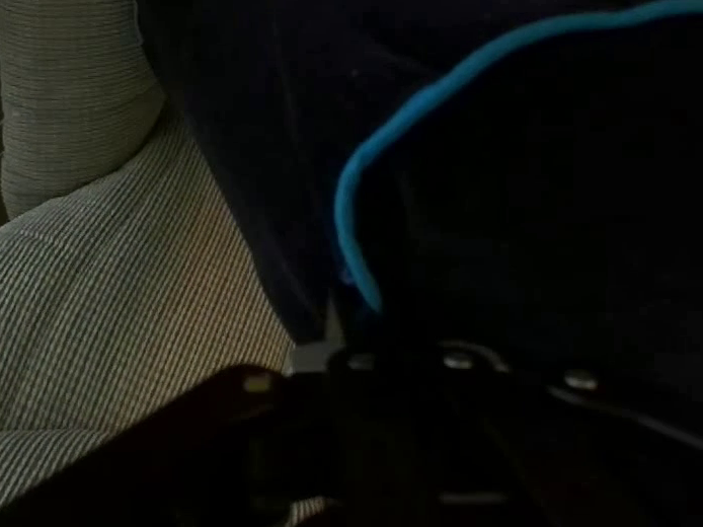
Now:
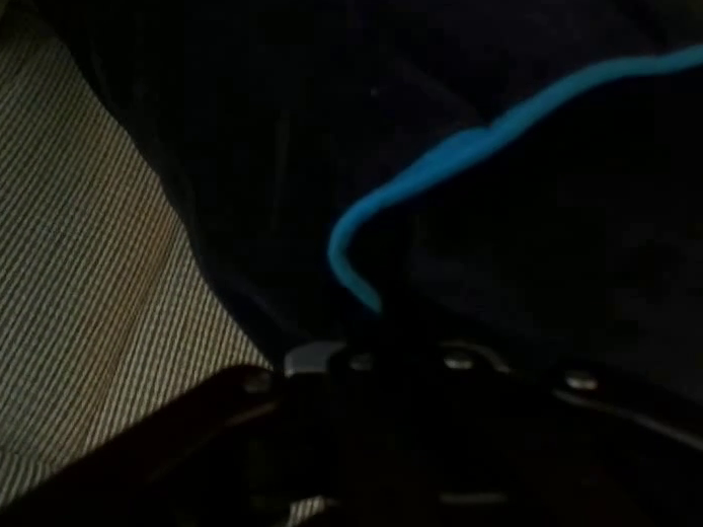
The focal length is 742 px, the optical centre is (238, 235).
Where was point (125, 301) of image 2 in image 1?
[279, 330]
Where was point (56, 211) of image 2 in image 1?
[219, 260]
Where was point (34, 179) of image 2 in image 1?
[200, 236]
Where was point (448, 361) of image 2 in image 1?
on the gripper
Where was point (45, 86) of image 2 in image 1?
[200, 161]
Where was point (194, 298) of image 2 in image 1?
hidden
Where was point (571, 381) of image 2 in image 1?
on the gripper
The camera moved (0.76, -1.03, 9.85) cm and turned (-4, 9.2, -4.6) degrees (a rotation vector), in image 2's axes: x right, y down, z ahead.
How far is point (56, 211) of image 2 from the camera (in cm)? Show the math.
In image 1: (219, 260)
Lens distortion: small
With the camera's turn undone = (219, 260) rotated by (4, -9.2, 4.6) degrees = (98, 202)
Shift in x = 98 − 56 = 42 px
Pixels from centre = 98 − 238 = -140 px
Depth = (focal length × move right − pixels from centre × move ahead) / shift = (742 × 0.76 − (-140) × 9.85) / 42 = (563.92 − (-1379)) / 42 = 1942.92 / 42 = 46.3 cm
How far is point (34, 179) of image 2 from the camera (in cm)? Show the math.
In image 1: (200, 236)
Lens distortion: small
With the camera's turn undone = (200, 236) rotated by (4, -9.2, 4.6) degrees = (80, 176)
Shift in x = 80 − 34 = 46 px
Pixels from centre = 80 − 238 = -158 px
Depth = (focal length × move right − pixels from centre × move ahead) / shift = (742 × 0.76 − (-158) × 9.85) / 46 = (563.92 − (-1556.3)) / 46 = 2120.22 / 46 = 46.1 cm
